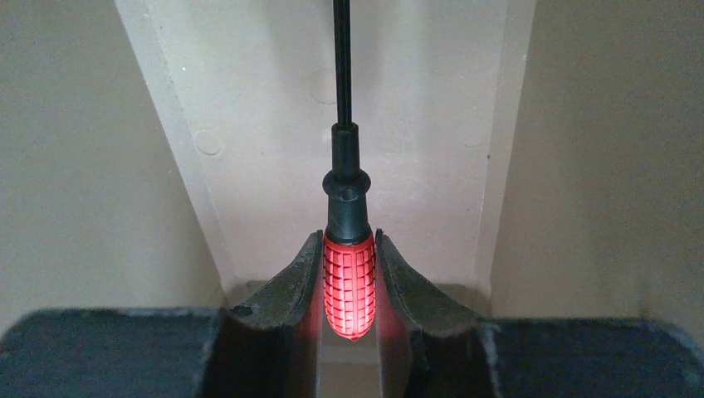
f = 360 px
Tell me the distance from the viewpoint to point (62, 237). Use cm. 13.9
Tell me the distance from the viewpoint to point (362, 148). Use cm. 20.2
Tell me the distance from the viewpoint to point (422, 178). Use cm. 20.9
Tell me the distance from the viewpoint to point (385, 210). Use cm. 22.4
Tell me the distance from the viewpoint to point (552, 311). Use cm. 14.9
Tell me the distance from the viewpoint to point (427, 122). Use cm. 19.0
